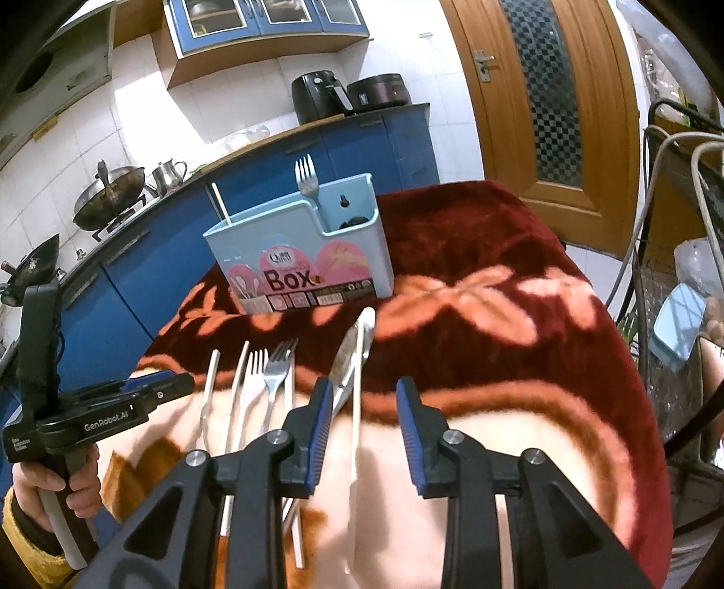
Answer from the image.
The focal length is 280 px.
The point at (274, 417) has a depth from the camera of 19.3 cm.
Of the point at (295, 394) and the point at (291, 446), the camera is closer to the point at (291, 446).
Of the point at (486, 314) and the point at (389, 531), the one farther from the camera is the point at (486, 314).
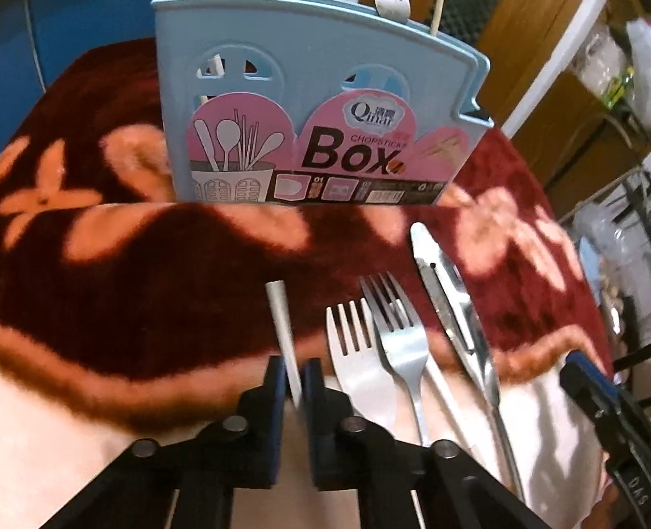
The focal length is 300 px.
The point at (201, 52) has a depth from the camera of 8.8 cm.
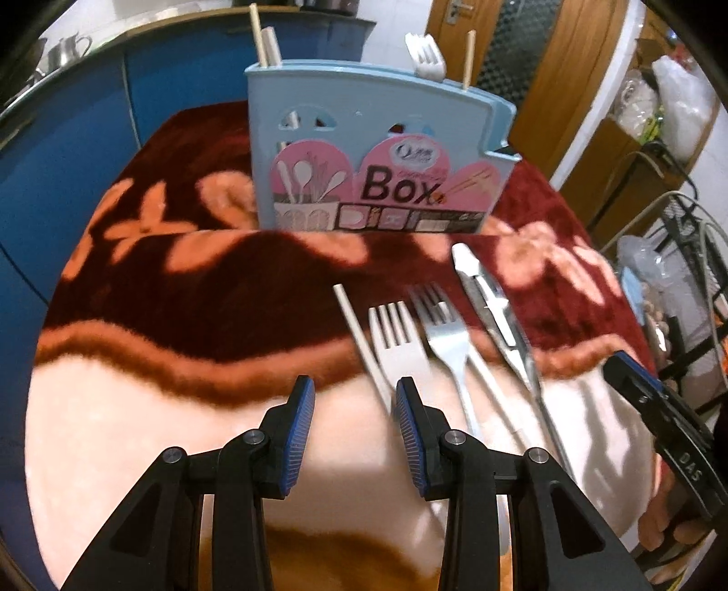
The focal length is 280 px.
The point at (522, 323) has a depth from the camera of 17.1 cm.
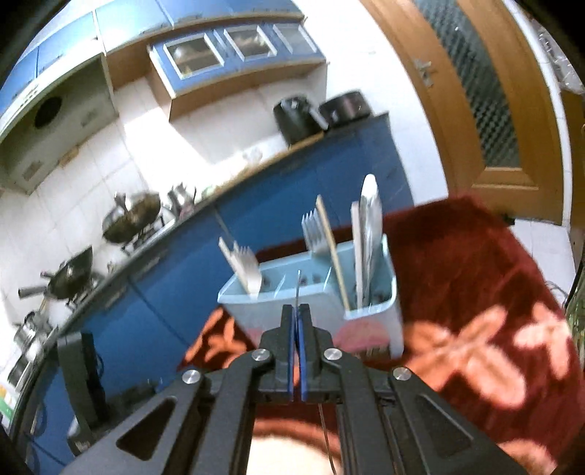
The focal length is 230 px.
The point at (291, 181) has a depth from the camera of 88.5 cm.
